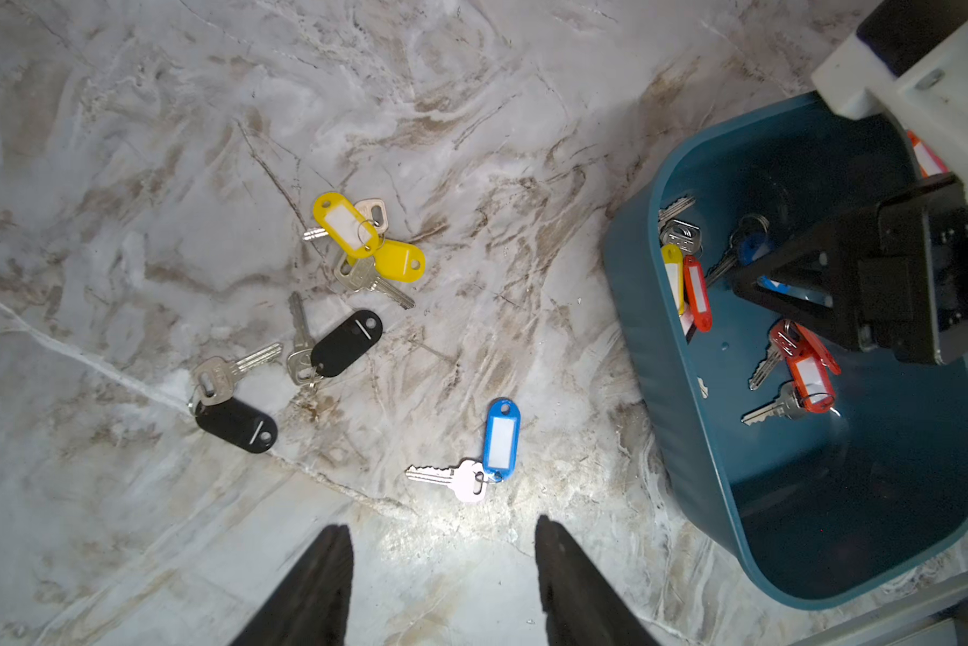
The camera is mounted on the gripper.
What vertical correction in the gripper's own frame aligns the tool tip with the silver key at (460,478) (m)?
The up/down offset of the silver key at (460,478) from the tool axis, in the tool frame, is 0.094 meters down.
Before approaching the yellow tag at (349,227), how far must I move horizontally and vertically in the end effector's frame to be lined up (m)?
The in-plane displacement from the gripper axis to the yellow tag at (349,227) amounts to 0.058 meters to the left and 0.044 meters up.
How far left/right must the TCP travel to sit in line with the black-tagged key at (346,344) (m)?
Roughly 0.061 meters to the left for the black-tagged key at (346,344).
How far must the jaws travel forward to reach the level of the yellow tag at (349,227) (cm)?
The yellow tag at (349,227) is 15.8 centimeters ahead.
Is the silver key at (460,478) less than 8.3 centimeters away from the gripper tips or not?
No.
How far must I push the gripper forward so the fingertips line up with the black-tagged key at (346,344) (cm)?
Still 13.4 centimeters.
